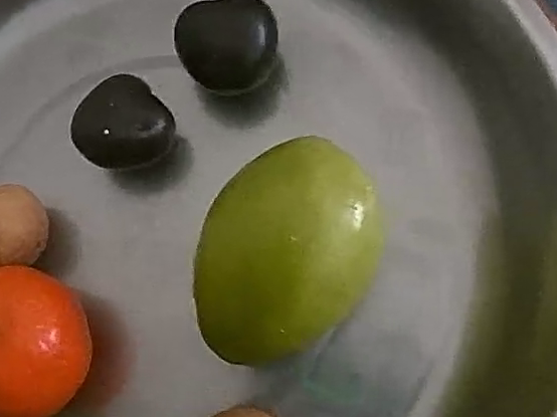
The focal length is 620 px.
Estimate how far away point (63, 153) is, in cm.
17.9
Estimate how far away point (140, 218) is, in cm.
17.1
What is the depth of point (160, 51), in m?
0.178
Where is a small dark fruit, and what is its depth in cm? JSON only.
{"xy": [228, 35], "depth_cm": 15.1}
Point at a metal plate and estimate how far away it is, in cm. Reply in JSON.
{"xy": [457, 385], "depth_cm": 14.2}
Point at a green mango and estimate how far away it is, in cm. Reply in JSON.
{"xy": [290, 244], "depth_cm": 12.5}
